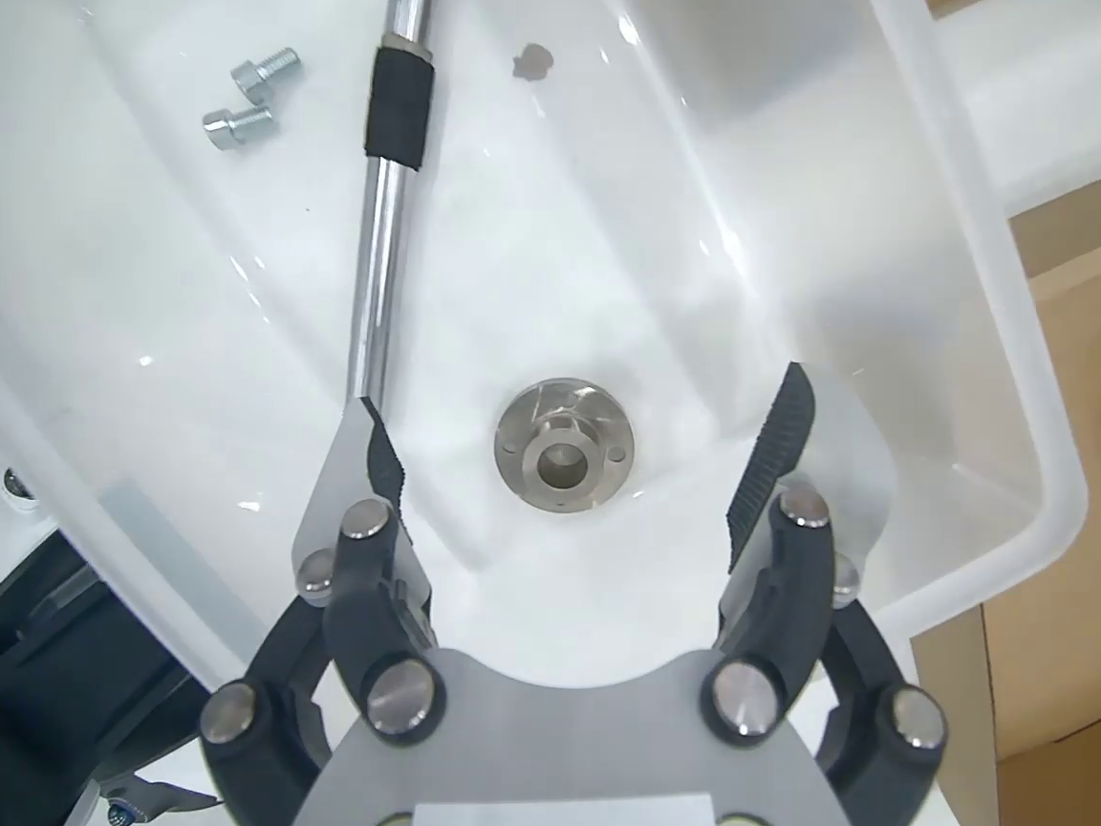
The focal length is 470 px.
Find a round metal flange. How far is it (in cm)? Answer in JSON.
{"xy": [566, 453], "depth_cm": 19.1}
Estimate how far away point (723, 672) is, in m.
0.057
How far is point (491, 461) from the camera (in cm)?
19.5
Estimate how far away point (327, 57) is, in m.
0.158
